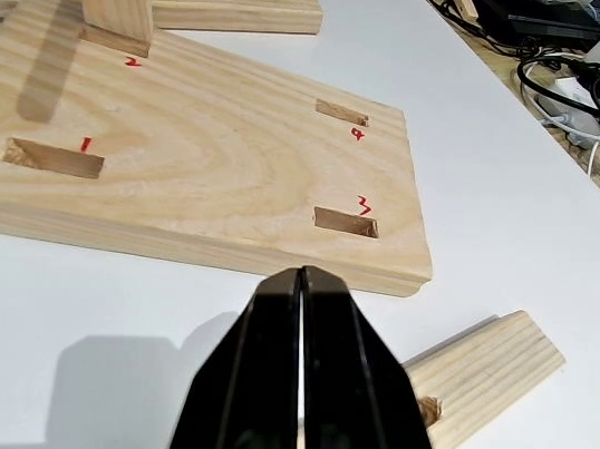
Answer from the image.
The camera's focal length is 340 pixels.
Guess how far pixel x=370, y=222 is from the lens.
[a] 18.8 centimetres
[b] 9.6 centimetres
[a] 18.8 centimetres
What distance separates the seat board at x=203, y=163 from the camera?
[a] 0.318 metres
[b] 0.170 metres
[b] 0.170 metres
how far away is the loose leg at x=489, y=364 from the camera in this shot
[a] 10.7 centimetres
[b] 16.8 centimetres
[b] 16.8 centimetres
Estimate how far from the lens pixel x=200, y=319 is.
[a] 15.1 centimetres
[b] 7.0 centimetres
[a] 15.1 centimetres
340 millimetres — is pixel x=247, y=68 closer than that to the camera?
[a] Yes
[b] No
[a] Yes
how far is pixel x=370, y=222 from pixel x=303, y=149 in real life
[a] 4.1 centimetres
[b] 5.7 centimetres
[b] 5.7 centimetres
